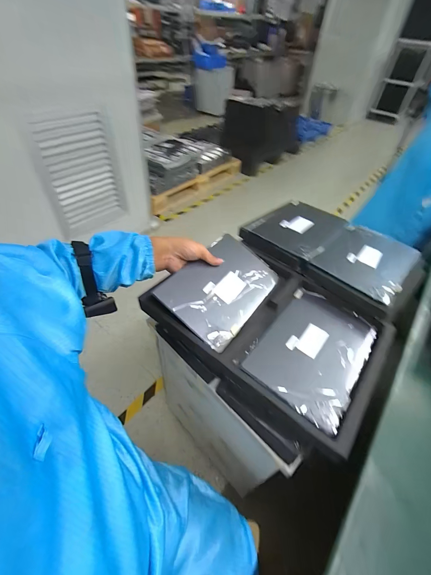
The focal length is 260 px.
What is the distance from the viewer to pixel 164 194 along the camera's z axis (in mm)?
1820

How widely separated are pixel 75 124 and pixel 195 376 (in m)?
1.213

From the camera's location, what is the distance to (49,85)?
3.301 feet

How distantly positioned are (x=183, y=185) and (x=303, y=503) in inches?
75.78

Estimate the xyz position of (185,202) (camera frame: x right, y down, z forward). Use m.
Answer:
(-0.249, -0.703, 2.135)

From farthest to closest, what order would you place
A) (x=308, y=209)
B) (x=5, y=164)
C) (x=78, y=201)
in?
1. (x=78, y=201)
2. (x=5, y=164)
3. (x=308, y=209)

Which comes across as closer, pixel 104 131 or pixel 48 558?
pixel 48 558

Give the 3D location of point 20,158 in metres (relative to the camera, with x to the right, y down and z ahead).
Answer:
(-0.865, -0.570, 1.149)

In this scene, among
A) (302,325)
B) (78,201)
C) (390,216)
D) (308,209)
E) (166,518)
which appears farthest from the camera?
(78,201)

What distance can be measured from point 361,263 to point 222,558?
0.605m

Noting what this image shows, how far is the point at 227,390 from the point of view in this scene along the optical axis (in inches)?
19.70

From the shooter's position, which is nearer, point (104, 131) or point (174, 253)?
point (174, 253)

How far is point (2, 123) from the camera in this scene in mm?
1065

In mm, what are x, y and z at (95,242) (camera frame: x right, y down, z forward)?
(-211, -78, 456)

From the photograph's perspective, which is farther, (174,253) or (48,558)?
(174,253)

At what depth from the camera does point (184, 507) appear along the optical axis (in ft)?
1.421

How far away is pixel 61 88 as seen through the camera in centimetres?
100.6

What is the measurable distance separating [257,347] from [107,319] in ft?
3.306

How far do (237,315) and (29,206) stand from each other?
129.8 centimetres

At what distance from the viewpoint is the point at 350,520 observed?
0.316 metres

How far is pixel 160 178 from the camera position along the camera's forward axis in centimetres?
178.3

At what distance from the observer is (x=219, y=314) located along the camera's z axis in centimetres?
49.9

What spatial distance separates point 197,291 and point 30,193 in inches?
47.55
